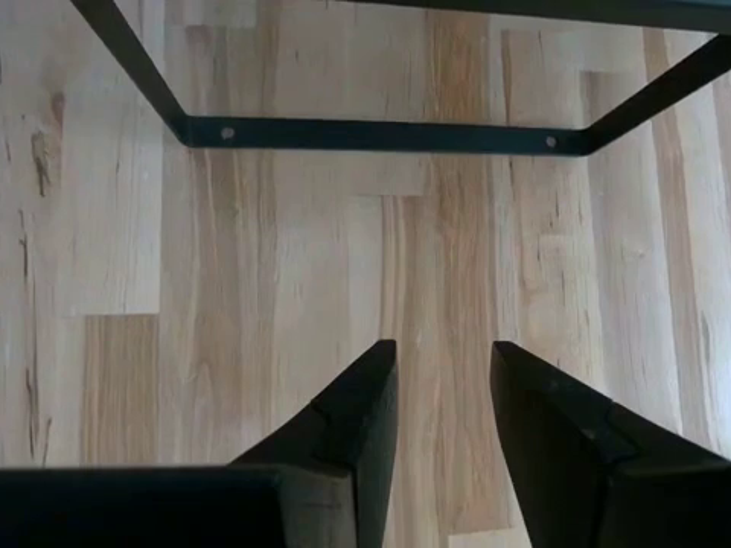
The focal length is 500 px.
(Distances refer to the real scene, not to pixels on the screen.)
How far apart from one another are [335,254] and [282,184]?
44 mm

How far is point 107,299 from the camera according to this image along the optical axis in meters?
0.235

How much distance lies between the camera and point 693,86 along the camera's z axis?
184 millimetres

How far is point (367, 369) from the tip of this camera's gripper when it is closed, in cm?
2.7

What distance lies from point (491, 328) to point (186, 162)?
0.172 m

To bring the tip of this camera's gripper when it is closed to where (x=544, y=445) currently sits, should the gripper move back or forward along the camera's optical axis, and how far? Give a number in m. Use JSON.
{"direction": "back", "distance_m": 0.034}

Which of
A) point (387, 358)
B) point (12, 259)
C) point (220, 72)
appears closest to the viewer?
point (387, 358)

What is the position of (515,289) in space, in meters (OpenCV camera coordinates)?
(0.079, 0.008, 0.255)

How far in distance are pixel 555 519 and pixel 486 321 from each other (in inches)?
7.22

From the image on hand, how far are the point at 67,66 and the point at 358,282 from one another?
0.171m

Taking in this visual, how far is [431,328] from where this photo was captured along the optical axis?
249 mm

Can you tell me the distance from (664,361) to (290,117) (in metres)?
0.239

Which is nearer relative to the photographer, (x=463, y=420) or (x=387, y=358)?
(x=387, y=358)

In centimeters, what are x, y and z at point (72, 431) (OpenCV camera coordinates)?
(-12.8, 6.9, 22.7)

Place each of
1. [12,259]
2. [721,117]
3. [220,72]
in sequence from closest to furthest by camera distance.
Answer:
[12,259] < [220,72] < [721,117]

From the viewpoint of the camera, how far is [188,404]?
0.233 metres

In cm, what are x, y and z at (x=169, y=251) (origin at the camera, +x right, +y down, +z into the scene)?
(-9.1, -1.0, 24.0)

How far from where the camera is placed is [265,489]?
3.5cm

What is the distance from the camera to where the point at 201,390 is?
234 mm

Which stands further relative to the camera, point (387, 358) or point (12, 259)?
point (12, 259)

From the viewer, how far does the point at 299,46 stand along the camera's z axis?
259 millimetres

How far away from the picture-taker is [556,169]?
0.265 m

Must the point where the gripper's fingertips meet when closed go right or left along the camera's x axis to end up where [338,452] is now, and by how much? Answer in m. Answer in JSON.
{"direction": "left", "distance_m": 0.023}

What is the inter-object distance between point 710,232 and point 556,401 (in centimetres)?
26.4

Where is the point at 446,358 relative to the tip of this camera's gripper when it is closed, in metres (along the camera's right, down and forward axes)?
(0.022, 0.024, 0.139)

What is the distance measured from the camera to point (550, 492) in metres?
0.073
